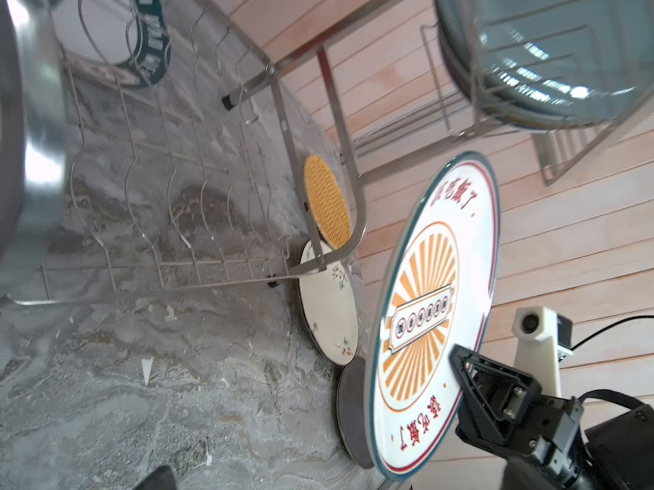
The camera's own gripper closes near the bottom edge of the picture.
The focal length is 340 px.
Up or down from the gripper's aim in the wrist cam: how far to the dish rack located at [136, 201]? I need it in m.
0.021 metres up.
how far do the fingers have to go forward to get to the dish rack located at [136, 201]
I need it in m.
0.231 metres.
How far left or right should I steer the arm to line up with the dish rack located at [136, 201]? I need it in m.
0.169 metres left.
